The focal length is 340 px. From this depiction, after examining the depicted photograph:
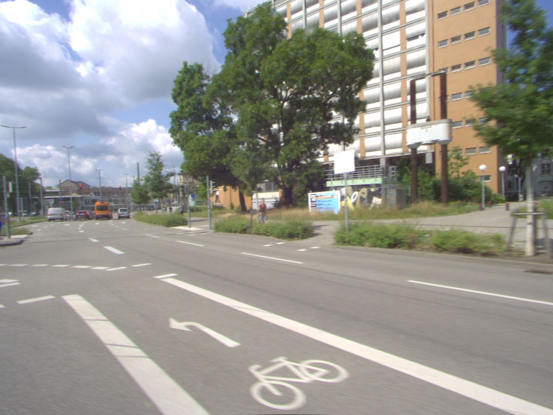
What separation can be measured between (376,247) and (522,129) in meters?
5.13

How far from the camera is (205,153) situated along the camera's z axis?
31528 mm

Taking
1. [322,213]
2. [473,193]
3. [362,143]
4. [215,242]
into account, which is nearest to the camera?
[215,242]

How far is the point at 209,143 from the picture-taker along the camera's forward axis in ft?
105

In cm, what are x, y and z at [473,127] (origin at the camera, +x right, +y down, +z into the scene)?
(533, -208, 905)

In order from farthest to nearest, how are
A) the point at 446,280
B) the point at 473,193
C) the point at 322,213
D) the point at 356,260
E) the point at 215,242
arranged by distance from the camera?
the point at 473,193, the point at 322,213, the point at 215,242, the point at 356,260, the point at 446,280

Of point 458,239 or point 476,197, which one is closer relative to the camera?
point 458,239

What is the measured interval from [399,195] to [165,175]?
22.3m

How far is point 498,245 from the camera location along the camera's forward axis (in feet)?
30.1

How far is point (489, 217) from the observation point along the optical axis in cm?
1955

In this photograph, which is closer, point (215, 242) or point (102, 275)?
point (102, 275)

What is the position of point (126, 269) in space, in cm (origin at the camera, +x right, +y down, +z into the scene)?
(-382, 152, 877)

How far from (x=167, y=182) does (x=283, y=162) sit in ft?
36.3

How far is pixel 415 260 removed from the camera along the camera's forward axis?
9.12m

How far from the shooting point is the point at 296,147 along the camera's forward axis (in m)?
30.3

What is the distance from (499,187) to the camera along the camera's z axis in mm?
43740

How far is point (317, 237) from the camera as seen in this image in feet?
49.8

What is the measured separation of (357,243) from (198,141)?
23.7m

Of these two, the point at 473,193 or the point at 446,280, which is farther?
the point at 473,193

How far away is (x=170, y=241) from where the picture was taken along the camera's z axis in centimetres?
1578

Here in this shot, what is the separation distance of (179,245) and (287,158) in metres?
17.6

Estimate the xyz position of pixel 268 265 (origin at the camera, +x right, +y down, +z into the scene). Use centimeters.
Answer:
(-22, 147, 901)

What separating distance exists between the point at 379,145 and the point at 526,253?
45364 millimetres
